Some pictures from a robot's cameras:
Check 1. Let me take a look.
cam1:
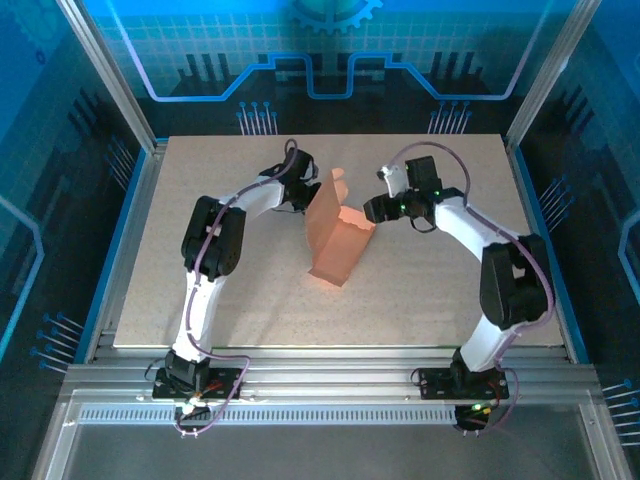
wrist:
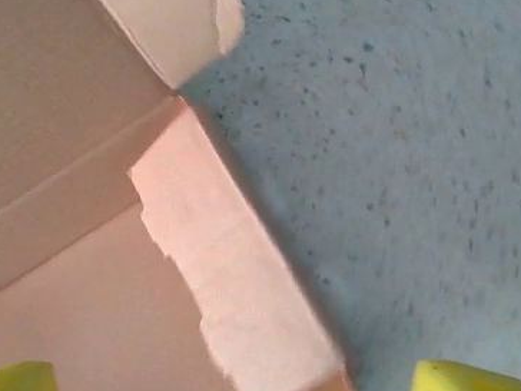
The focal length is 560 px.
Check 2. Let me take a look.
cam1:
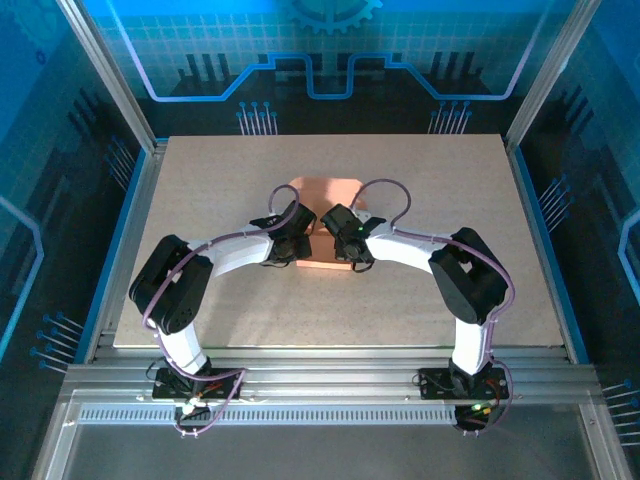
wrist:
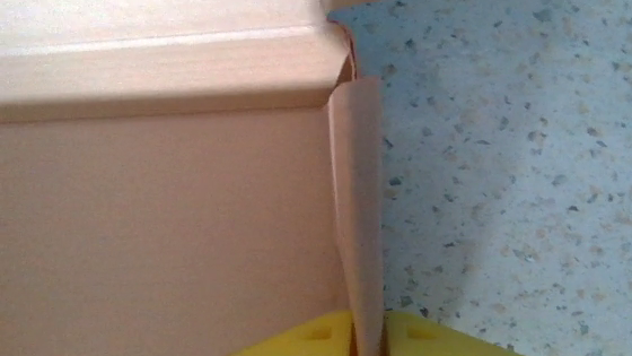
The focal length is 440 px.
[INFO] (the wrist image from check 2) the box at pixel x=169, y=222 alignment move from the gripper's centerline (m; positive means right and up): (-0.052, 0.009)
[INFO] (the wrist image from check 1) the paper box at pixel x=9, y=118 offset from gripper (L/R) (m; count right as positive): -0.069
